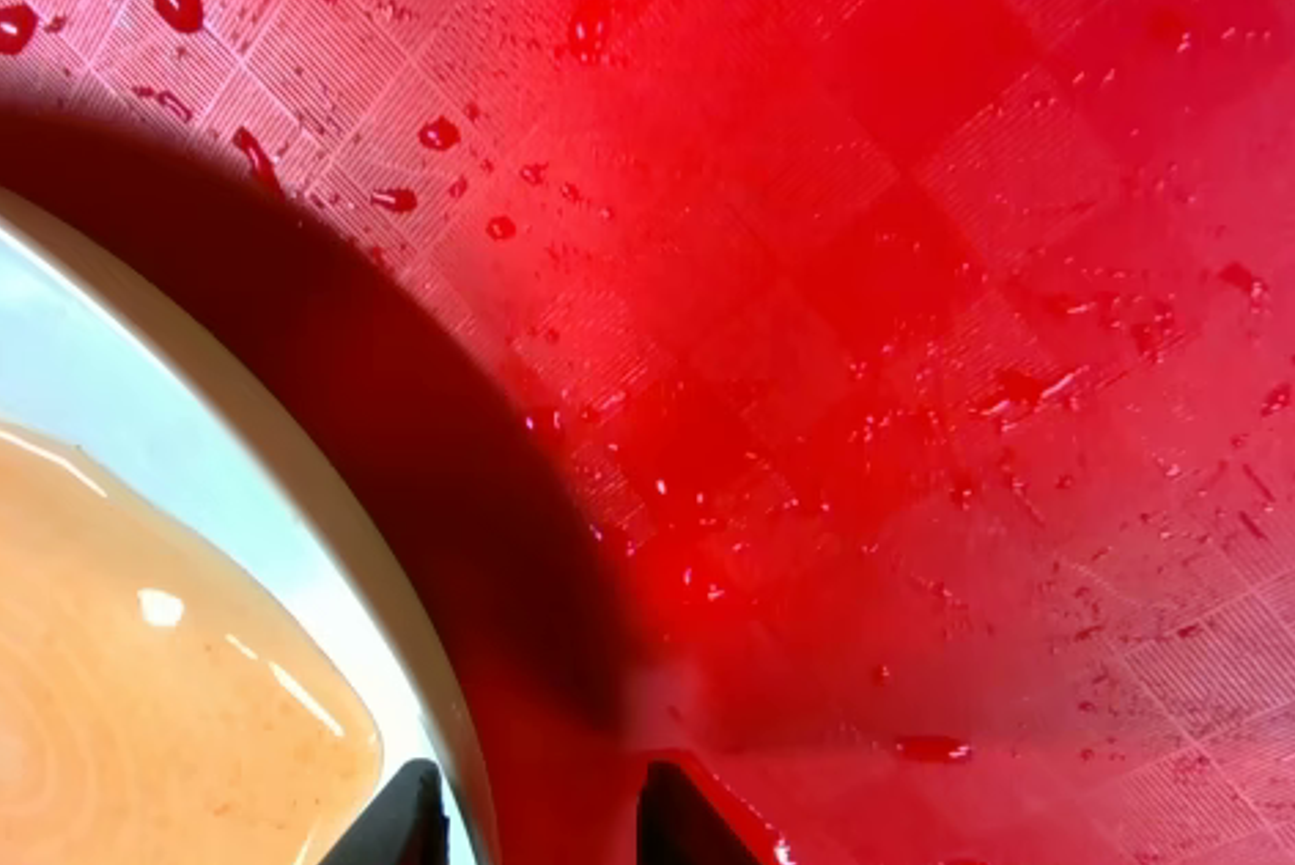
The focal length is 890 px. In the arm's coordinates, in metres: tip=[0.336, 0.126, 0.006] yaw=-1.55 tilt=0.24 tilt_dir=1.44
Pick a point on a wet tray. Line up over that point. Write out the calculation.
Wet tray: at (989, 396)
Going straight down, the gripper lands at: (569, 715)
Error right in the image ≈ 0.040 m
Error up in the image ≈ 0.044 m
Image right, in the arm's axes = (cos(yaw), sin(yaw)) = (cos(-1.55), sin(-1.55)) = (0.021, -1.000)
Image up, in the arm's axes = (-sin(yaw), cos(yaw)) = (1.000, 0.021)
Move = error right × image right + error up × image up = 0.040 × (0.021, -1.000) + 0.044 × (1.000, 0.021) = (0.045, -0.039) m
Target = tip + move = (0.336, 0.126) + (0.045, -0.039) = (0.381, 0.087) m
Distance to move = √(0.045² + (-0.039)²) = 0.060 m
Already lined up (within 0.02 m)? 0.060 ≥ 0.02, so no
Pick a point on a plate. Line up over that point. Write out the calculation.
Plate: at (4, 396)
Going straight down, the gripper lands at: (569, 715)
Error right in the image ≈ -0.065 m
Error up in the image ≈ 0.037 m
Image right, in the arm's axes = (cos(yaw), sin(yaw)) = (cos(-1.55), sin(-1.55)) = (0.021, -1.000)
Image up, in the arm's axes = (-sin(yaw), cos(yaw)) = (1.000, 0.021)
Move = error right × image right + error up × image up = -0.065 × (0.021, -1.000) + 0.037 × (1.000, 0.021) = (0.036, 0.066) m
Target = tip + move = (0.336, 0.126) + (0.036, 0.066) = (0.372, 0.192) m
Distance to move = √(0.036² + 0.066²) = 0.075 m
Already lined up (within 0.02 m)? 0.075 ≥ 0.02, so no
